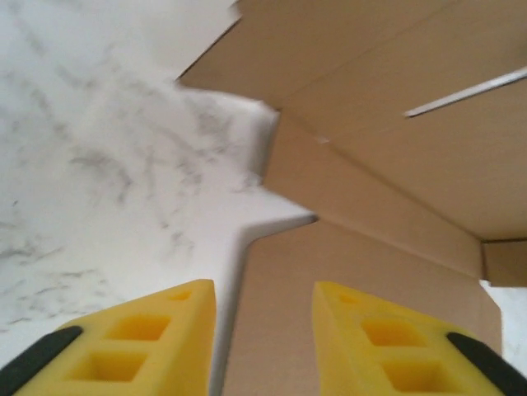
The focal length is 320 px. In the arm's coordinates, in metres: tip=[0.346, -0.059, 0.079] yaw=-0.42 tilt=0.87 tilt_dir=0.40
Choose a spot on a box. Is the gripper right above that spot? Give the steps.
Box: pixel (417, 201)
Spot straight below the gripper: (174, 268)
Error right in the picture ≈ 0.207 m
Error up in the picture ≈ 0.040 m
Picture right, in the arm's axes = (cos(yaw), sin(yaw)) = (cos(-0.42), sin(-0.42)) = (0.913, -0.408)
Picture up, in the arm's axes = (-sin(yaw), cos(yaw)) = (0.408, 0.913)
Move = error right × picture right + error up × picture up = 0.207 × (0.913, -0.408) + 0.040 × (0.408, 0.913) = (0.205, -0.048) m
New position = tip + move = (0.346, -0.059) + (0.205, -0.048) = (0.551, -0.107) m
Length of the move = √(0.205² + (-0.048)²) = 0.211 m
Lined up (within 0.02 m)? 0.211 ≥ 0.02, so no
